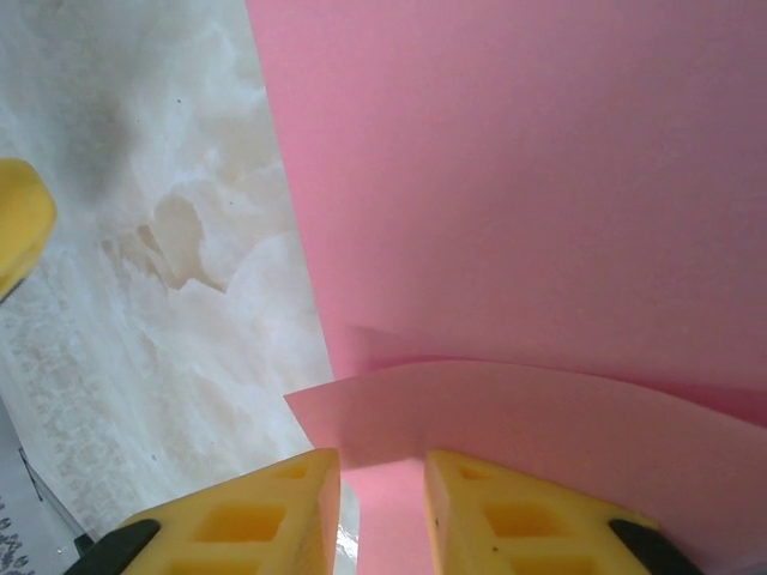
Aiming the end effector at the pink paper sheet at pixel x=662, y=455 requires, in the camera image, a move up.
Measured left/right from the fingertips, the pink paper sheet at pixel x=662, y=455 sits 0.035 m right.
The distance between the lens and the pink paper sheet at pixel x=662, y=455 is 0.060 m.
